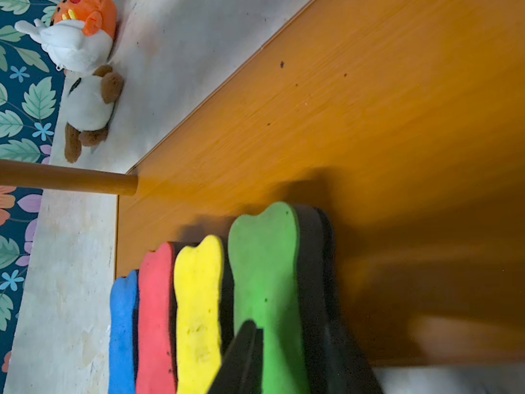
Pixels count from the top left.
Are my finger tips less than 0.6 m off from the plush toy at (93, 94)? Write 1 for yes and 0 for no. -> 1
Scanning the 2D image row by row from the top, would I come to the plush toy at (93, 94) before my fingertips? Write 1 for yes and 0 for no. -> 1
